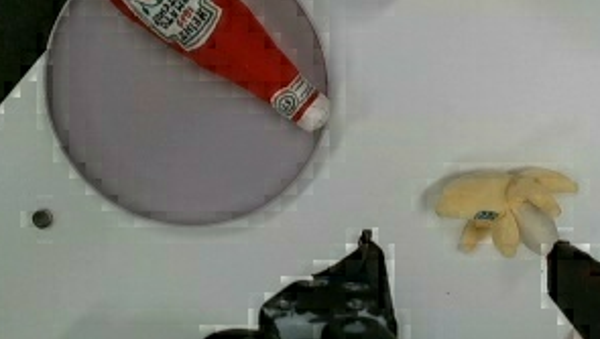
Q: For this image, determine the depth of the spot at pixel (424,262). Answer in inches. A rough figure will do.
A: Approx. 23 in.
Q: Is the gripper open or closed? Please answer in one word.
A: Open
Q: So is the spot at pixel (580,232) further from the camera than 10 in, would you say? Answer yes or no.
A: Yes.
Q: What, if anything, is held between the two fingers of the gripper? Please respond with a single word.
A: Nothing
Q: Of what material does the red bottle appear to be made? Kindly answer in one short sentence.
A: The red bottle appears to be made of plastic.
